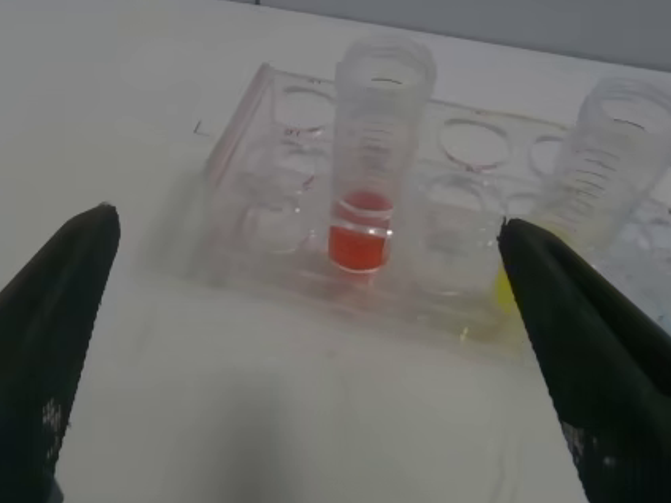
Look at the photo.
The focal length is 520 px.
(1) At what distance from the camera does the rack located at (286,222) appear?
Solution: Roughly 281 mm from the viewpoint.
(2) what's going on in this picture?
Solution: two dark gripper fingers are in front of a clear plastic rack on a white surface, with two clear tubes in it, one holding something red and the other something yellow.
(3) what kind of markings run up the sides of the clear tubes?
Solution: short horizontal graduation lines
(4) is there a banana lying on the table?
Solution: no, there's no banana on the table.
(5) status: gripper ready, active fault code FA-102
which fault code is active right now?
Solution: the active fault code is FA-102.
